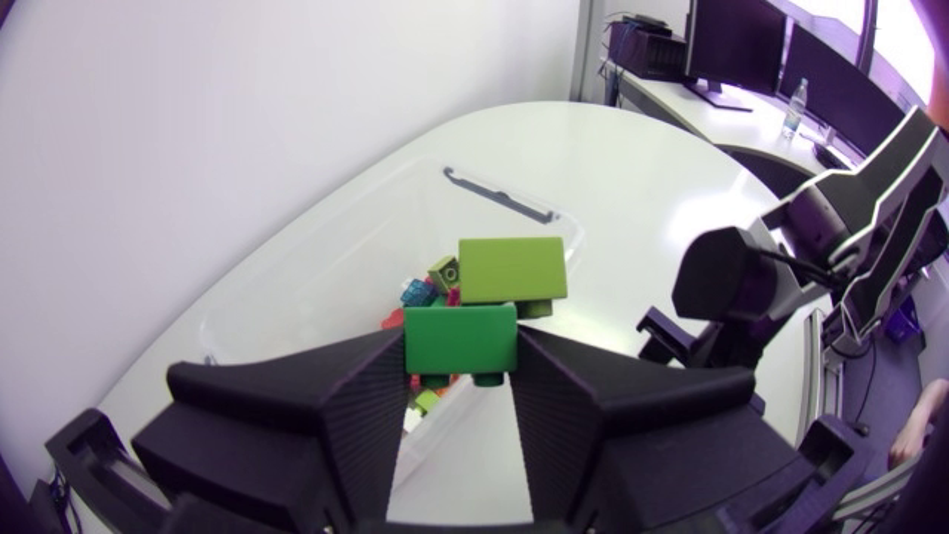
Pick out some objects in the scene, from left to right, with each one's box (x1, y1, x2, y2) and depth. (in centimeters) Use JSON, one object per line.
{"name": "clear plastic storage box", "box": [199, 159, 584, 487], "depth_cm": 30.8}
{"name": "blue toy brick", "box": [400, 279, 439, 307], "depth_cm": 37.8}

